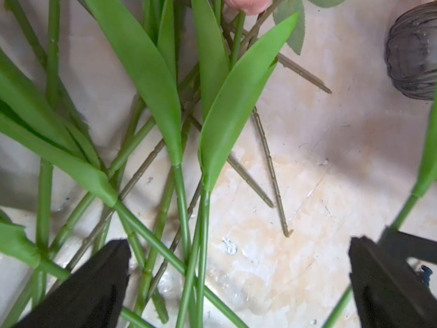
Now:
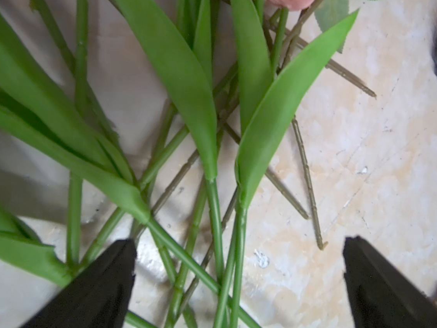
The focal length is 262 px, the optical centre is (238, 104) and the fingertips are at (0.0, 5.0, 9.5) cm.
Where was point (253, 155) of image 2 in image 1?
[214, 139]
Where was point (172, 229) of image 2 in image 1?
[142, 217]
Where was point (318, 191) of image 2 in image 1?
[282, 181]
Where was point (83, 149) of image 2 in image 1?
[52, 135]
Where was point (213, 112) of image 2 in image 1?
[178, 104]
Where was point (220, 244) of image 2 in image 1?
[186, 228]
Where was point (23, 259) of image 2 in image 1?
out of view
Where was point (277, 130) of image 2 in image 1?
[236, 117]
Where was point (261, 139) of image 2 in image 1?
[221, 125]
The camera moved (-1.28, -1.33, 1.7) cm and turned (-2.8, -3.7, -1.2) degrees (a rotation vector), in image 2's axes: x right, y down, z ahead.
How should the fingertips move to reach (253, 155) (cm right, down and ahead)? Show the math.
In image 1: (214, 139)
Lens distortion: small
Corrected for the turn = (214, 139) rotated by (2.8, 3.7, 1.2) degrees = (230, 126)
Disparity in y = 126 - 155 = -29 px
Pixels from centre = 126 - 104 = 22 px
Depth = (focal length * move down - pixels from centre * move ahead) / disparity = (262 * (-1.33) - 22 * 1.7) / (-29) = (-348.46 - 37.4) / (-29) = -385.86 / (-29) = 13.3 cm
Right of the camera ~ 0.8 cm
Down from the camera ~ 2.4 cm
Offset = (right, down, depth) - fingertips = (0.8, 2.4, 13.3) - (0.0, 5.0, 9.5) = (0.8, -2.6, 3.8) cm
Between the fingers? no
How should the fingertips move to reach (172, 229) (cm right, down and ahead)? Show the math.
In image 1: (142, 217)
Lens distortion: small
Corrected for the turn = (142, 217) rotated by (2.8, 3.7, 1.2) degrees = (160, 198)
Disparity in y = 198 - 229 = -31 px
Pixels from centre = 198 - 104 = 94 px
Depth = (focal length * move down - pixels from centre * move ahead) / disparity = (262 * (-1.33) - 94 * 1.7) / (-31) = (-348.46 - 159.8) / (-31) = -508.26 / (-31) = 16.4 cm
Right of the camera ~ -4.1 cm
Down from the camera ~ 7.3 cm
Offset = (right, down, depth) - fingertips = (-4.1, 7.3, 16.4) - (0.0, 5.0, 9.5) = (-4.1, 2.3, 6.9) cm
Between the fingers? no
